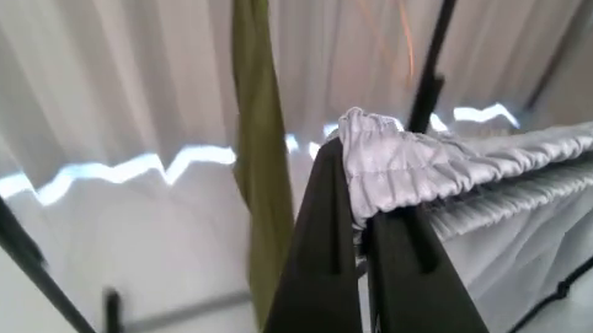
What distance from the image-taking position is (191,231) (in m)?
1.32

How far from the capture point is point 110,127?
1.35 m

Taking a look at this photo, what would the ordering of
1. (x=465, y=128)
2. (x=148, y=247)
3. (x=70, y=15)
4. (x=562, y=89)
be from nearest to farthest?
(x=70, y=15) < (x=148, y=247) < (x=562, y=89) < (x=465, y=128)

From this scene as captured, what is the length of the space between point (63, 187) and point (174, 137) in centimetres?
41.2

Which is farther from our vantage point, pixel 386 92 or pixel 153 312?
pixel 386 92

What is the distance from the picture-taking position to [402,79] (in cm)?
155.6

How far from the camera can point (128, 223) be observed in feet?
4.36

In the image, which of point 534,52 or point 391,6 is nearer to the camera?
point 391,6

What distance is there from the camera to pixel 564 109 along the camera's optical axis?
1.45 meters

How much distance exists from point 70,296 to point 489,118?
1778 millimetres

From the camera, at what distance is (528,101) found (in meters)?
1.73

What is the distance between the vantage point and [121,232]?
1302 millimetres

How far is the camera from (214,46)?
4.056ft

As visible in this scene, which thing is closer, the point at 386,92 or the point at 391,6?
the point at 391,6

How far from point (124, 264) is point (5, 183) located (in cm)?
53.5

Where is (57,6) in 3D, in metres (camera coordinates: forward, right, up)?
(1.046, -0.620, 0.416)

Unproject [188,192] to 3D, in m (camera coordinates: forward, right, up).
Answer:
(1.432, -0.380, -0.092)

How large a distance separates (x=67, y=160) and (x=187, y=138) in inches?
15.95

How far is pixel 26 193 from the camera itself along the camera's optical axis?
54.54 inches

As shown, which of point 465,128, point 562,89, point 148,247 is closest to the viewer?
point 148,247

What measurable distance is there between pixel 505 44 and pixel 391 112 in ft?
1.71

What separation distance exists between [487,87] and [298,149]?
2.919ft

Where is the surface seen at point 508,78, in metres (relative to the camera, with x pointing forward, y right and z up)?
(1.700, 0.939, 0.391)
